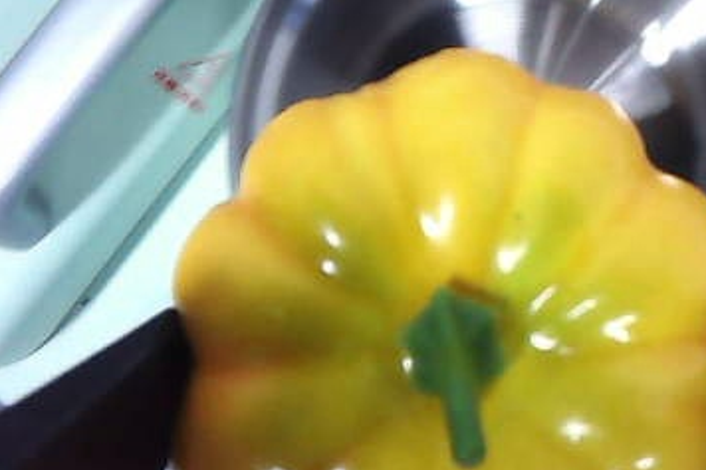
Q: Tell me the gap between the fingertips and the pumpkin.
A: about 2.1 centimeters
